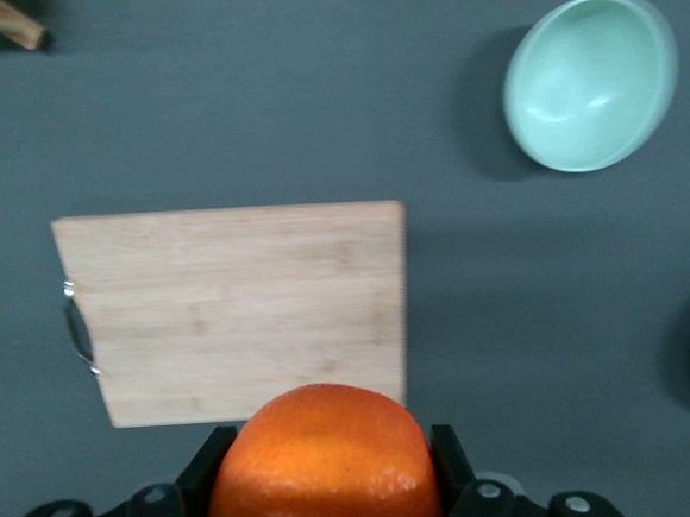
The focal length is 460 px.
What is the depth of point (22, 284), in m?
0.461
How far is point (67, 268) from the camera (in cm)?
44.6
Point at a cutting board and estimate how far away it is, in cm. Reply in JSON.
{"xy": [215, 311], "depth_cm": 47.3}
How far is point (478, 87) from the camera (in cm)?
42.1
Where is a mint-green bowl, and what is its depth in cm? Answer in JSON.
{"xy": [591, 77], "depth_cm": 41.2}
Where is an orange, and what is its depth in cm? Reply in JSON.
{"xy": [327, 478], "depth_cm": 11.8}
